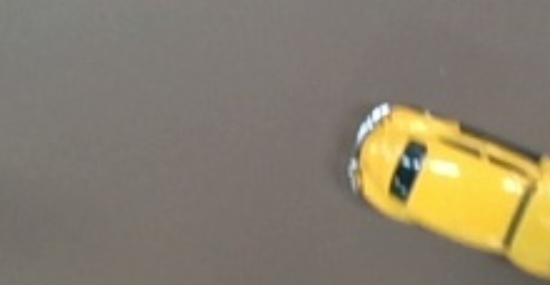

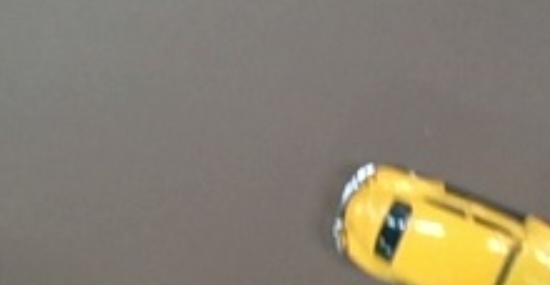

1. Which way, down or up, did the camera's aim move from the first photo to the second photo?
Up
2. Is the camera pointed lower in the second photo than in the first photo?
No
